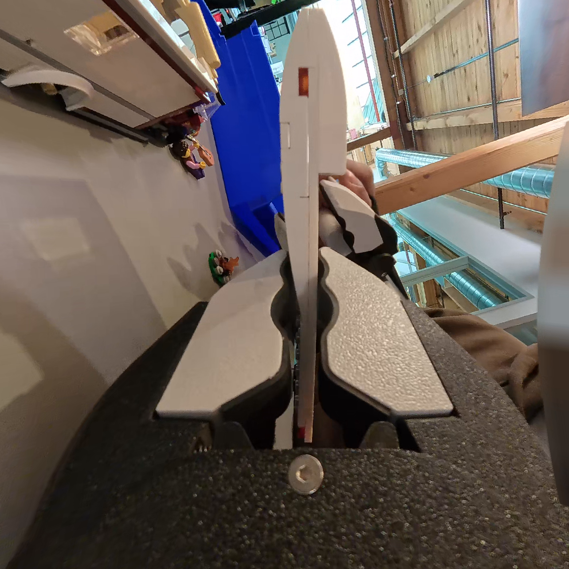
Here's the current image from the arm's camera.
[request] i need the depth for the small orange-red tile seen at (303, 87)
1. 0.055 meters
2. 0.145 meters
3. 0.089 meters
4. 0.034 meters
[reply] 3
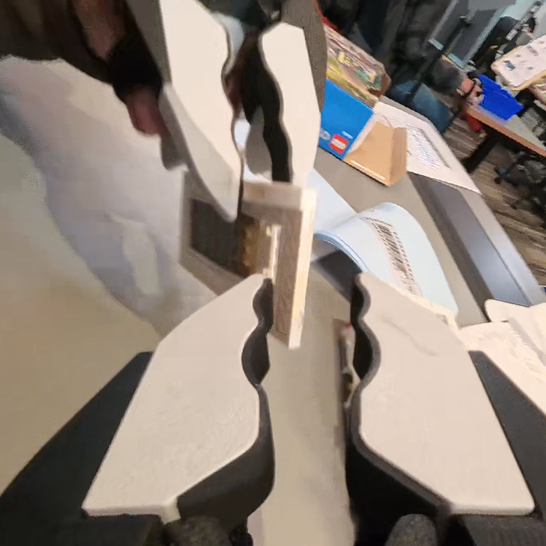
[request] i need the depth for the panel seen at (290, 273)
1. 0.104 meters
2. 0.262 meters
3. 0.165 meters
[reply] 3
